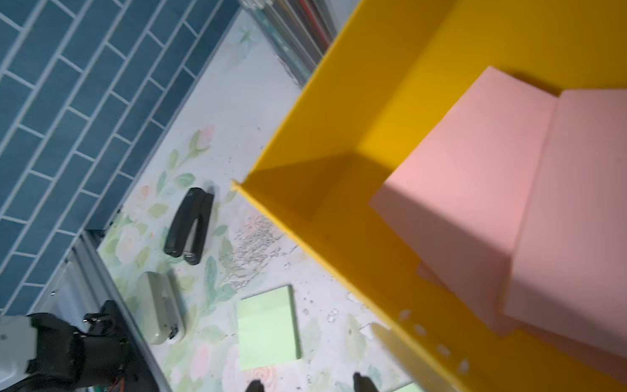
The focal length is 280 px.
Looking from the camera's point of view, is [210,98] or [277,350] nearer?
[277,350]

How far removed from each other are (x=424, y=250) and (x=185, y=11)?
25.63 inches

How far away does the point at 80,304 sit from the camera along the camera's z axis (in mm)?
506

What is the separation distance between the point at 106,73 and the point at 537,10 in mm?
627

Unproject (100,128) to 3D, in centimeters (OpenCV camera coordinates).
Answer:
(-41.2, -11.9, 54.7)

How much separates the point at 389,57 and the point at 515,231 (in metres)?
0.092

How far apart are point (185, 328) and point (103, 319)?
184mm

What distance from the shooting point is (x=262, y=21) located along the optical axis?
0.251 m

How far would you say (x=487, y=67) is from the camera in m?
0.145

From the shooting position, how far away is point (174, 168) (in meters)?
0.516

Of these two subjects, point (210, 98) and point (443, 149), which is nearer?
point (443, 149)

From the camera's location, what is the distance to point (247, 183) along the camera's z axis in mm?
131

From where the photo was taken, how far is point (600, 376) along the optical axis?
0.094 meters

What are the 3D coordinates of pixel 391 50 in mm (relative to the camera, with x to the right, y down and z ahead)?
(37, -63, 144)

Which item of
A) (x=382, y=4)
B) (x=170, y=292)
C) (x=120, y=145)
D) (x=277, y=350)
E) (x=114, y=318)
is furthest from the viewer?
(x=120, y=145)

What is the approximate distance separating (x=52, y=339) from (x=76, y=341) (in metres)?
0.042

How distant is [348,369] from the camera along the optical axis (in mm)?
271

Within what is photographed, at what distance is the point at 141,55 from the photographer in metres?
0.555

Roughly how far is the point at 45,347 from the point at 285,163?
0.377 meters

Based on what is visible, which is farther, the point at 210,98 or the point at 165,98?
the point at 165,98

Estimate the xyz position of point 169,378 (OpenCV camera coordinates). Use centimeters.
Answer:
(-20.0, 23.6, 36.3)

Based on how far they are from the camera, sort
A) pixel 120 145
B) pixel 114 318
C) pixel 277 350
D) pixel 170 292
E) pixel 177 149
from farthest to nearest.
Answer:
1. pixel 120 145
2. pixel 177 149
3. pixel 114 318
4. pixel 170 292
5. pixel 277 350

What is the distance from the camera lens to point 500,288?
0.361ft
